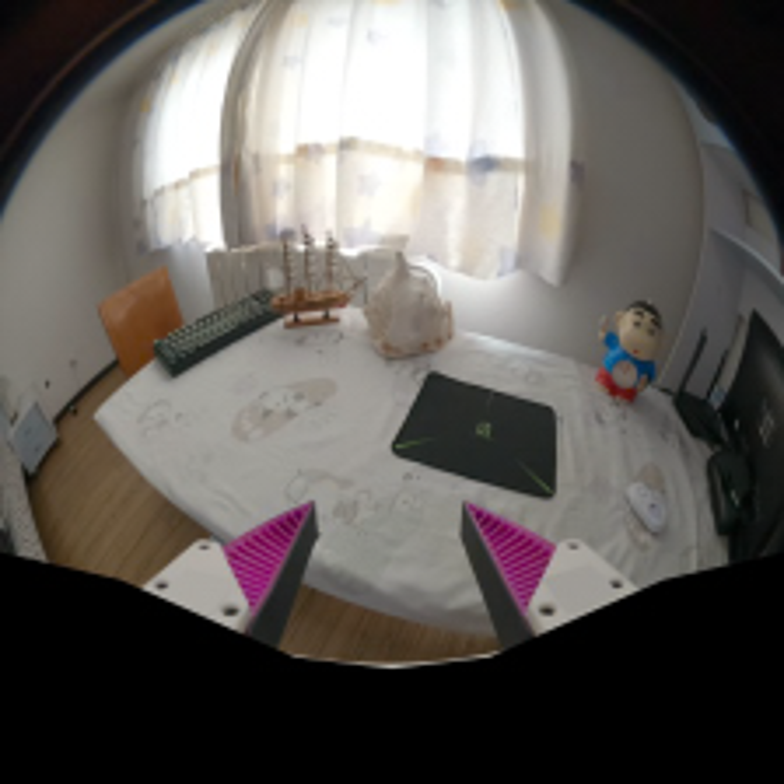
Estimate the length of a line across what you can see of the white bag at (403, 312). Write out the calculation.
Physical span: about 18.6 cm
Edge pixels: (378, 287), (440, 349)
Span in pixels = sqrt((440 - 378)^2 + (349 - 287)^2) = 88 px
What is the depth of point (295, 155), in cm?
68.0
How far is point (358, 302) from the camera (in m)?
0.903
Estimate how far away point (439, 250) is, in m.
0.768
